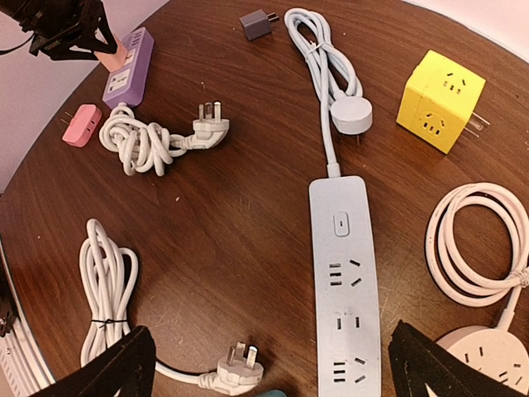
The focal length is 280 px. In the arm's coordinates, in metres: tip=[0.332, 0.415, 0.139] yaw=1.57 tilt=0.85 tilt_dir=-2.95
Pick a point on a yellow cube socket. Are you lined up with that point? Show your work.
Yellow cube socket: at (438, 99)
Spot straight below the gripper: (307, 327)
Offset right in the picture ≈ 0.122 m
Offset up in the picture ≈ 0.154 m
Picture right, in the arm's axes = (cos(yaw), sin(yaw)) = (cos(1.57), sin(1.57)) = (0.001, 1.000)
Picture up, in the arm's axes = (-sin(yaw), cos(yaw)) = (-1.000, 0.001)
Move = offset right × picture right + offset up × picture up = 0.122 × (0.001, 1.000) + 0.154 × (-1.000, 0.001) = (-0.154, 0.122) m
Target = tip + move = (0.332, 0.415) + (-0.154, 0.122) = (0.178, 0.537) m
Distance to move = √((-0.154)² + 0.122²) = 0.196 m
Lined up (within 0.02 m)? 0.196 ≥ 0.02, so no
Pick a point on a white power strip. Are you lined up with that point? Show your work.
White power strip: at (347, 282)
Spot straight below the gripper: (307, 327)
Offset right in the picture ≈ 0.032 m
Offset up in the picture ≈ 0.031 m
Picture right, in the arm's axes = (cos(yaw), sin(yaw)) = (cos(1.57), sin(1.57)) = (0.001, 1.000)
Picture up, in the arm's axes = (-sin(yaw), cos(yaw)) = (-1.000, 0.001)
Move = offset right × picture right + offset up × picture up = 0.032 × (0.001, 1.000) + 0.031 × (-1.000, 0.001) = (-0.031, 0.032) m
Target = tip + move = (0.332, 0.415) + (-0.031, 0.032) = (0.301, 0.447) m
Distance to move = √((-0.031)² + 0.032²) = 0.045 m
Lined up (within 0.02 m)? 0.045 ≥ 0.02, so no
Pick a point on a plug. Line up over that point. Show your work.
Plug: at (111, 56)
Spot straight below the gripper: (307, 327)
Offset right in the picture ≈ -0.230 m
Offset up in the picture ≈ 0.316 m
Picture right, in the arm's axes = (cos(yaw), sin(yaw)) = (cos(1.57), sin(1.57)) = (0.001, 1.000)
Picture up, in the arm's axes = (-sin(yaw), cos(yaw)) = (-1.000, 0.001)
Move = offset right × picture right + offset up × picture up = -0.230 × (0.001, 1.000) + 0.316 × (-1.000, 0.001) = (-0.316, -0.230) m
Target = tip + move = (0.332, 0.415) + (-0.316, -0.230) = (0.016, 0.185) m
Distance to move = √((-0.316)² + (-0.230)²) = 0.391 m
Lined up already (within 0.02 m)? 0.391 ≥ 0.02, so no
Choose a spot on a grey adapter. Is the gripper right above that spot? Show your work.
Grey adapter: at (257, 23)
Spot straight below the gripper: (307, 327)
Offset right in the picture ≈ -0.032 m
Offset up in the picture ≈ 0.340 m
Picture right, in the arm's axes = (cos(yaw), sin(yaw)) = (cos(1.57), sin(1.57)) = (0.001, 1.000)
Picture up, in the arm's axes = (-sin(yaw), cos(yaw)) = (-1.000, 0.001)
Move = offset right × picture right + offset up × picture up = -0.032 × (0.001, 1.000) + 0.340 × (-1.000, 0.001) = (-0.340, -0.032) m
Target = tip + move = (0.332, 0.415) + (-0.340, -0.032) = (-0.008, 0.383) m
Distance to move = √((-0.340)² + (-0.032)²) = 0.342 m
Lined up (within 0.02 m)? 0.342 ≥ 0.02, so no
